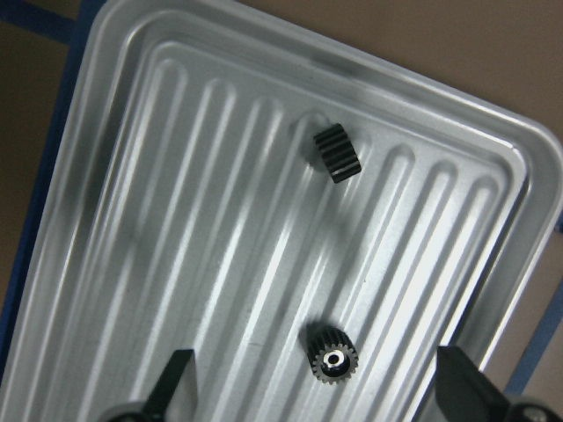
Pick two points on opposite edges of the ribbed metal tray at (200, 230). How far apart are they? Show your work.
True size ≈ 20.3 cm
Edges: (49, 194), (510, 311)
Size in pixels = √((510 - 49)² + (311 - 194)²) = 476 px
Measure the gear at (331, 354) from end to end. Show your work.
True size ≈ 2.3 cm
Edges: (323, 328), (340, 380)
Size in pixels = √((340 - 323)² + (380 - 328)²) = 55 px
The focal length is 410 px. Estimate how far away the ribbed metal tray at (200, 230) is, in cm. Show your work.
Depth = focal length × true size / size in pixels = 410 × 20.3 / 476 = 17.5 cm
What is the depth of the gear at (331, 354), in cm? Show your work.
Depth = focal length × true size / size in pixels = 410 × 2.3 / 55 = 17.1 cm
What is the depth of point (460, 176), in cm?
17.7
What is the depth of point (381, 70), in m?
0.16
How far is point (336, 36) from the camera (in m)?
0.16
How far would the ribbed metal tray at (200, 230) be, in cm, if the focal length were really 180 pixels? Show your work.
Depth = focal length × true size / size in pixels = 180 × 20.3 / 476 = 7.7 cm
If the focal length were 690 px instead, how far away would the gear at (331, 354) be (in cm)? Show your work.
Depth = focal length × true size / size in pixels = 690 × 2.3 / 55 = 28.9 cm
